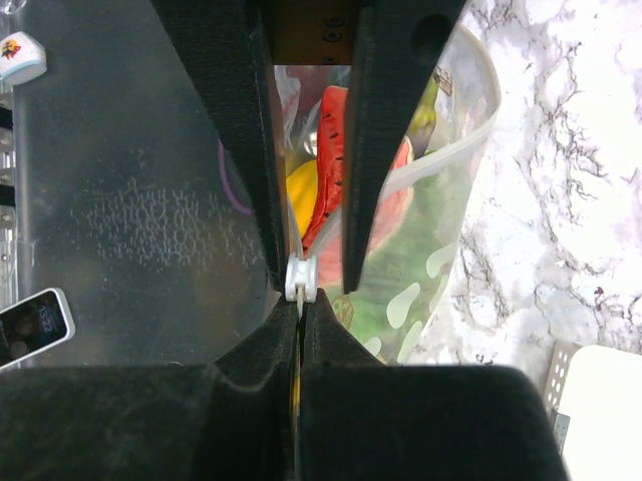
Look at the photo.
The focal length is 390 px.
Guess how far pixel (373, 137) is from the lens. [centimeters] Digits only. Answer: 9.5
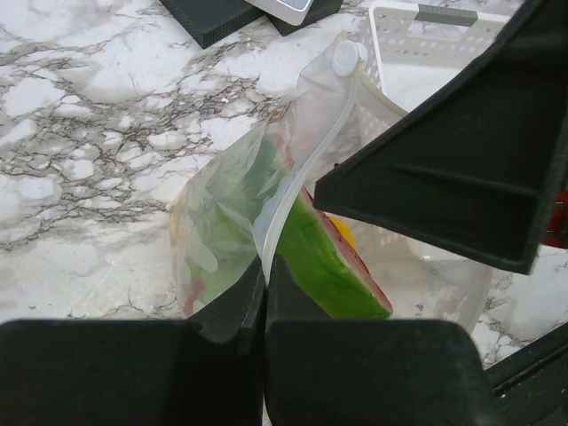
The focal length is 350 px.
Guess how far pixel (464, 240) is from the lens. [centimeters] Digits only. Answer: 11.7
